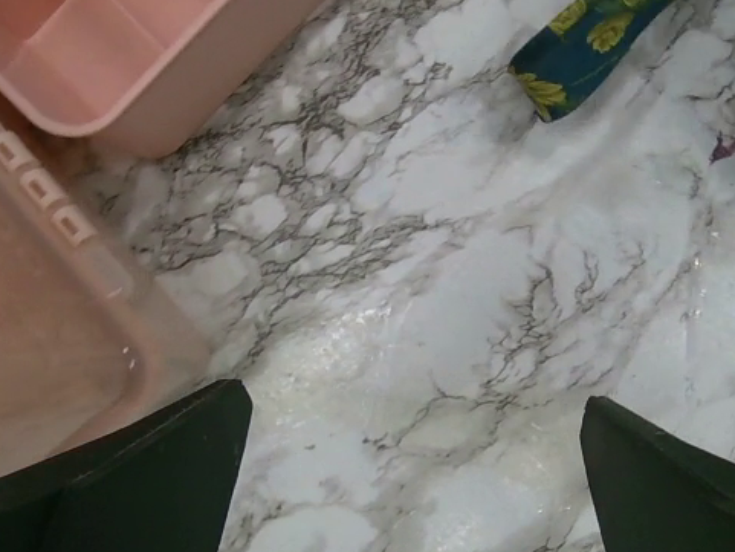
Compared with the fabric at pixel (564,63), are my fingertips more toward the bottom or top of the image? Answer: The fingertips are nearer the bottom of the image than the fabric at pixel (564,63).
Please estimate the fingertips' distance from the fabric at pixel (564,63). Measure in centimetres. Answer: It measures 24.4 cm.
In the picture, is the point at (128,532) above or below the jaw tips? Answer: The point at (128,532) appears below the jaw tips in the picture.
